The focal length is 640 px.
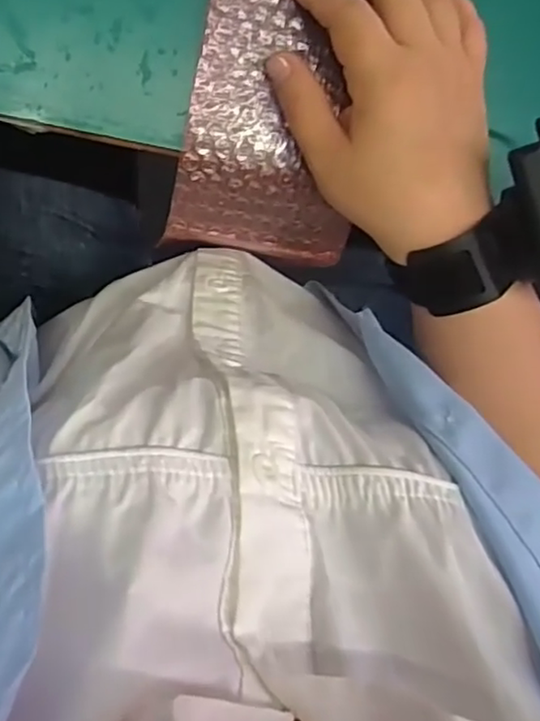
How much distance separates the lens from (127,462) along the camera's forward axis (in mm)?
199

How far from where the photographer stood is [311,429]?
23.8 cm

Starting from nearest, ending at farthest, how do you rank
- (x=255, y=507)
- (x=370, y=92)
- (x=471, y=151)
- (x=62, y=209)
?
(x=255, y=507), (x=370, y=92), (x=471, y=151), (x=62, y=209)

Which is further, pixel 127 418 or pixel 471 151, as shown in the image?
pixel 471 151

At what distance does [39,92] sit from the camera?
11.43 inches

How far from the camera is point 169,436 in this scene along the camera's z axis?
0.212 meters

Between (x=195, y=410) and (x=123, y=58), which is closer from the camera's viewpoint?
(x=195, y=410)

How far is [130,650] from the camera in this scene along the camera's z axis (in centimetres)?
16.1

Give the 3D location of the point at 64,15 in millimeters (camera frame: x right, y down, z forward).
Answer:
(-101, -169, 286)

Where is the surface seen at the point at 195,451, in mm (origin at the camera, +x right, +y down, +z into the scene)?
(-26, 28, 211)

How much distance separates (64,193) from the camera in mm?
472

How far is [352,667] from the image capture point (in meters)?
0.197

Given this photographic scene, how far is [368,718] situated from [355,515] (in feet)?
0.193

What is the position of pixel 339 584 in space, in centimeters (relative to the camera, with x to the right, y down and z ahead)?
(1.9, 6.7, 21.0)

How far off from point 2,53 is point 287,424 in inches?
8.77

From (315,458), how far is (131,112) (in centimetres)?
19.3

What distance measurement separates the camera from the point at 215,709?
6.21 inches

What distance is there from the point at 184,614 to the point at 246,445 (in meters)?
0.055

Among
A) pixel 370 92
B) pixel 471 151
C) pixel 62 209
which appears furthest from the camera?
pixel 62 209

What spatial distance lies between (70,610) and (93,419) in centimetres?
6.4

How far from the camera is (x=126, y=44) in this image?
0.295 m

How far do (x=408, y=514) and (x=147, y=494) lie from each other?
85 millimetres

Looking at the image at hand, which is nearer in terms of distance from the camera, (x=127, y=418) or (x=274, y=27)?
(x=127, y=418)
